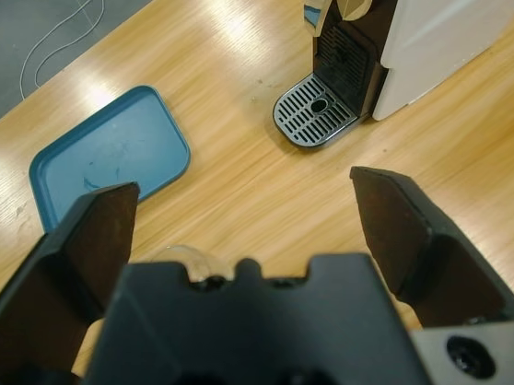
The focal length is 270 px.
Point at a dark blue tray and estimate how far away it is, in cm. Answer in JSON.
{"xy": [131, 142], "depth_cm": 40.3}
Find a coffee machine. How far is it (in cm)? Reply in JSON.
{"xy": [394, 27], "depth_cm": 19.1}
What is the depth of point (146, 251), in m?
0.357
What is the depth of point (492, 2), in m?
0.223
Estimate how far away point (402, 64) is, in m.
0.233
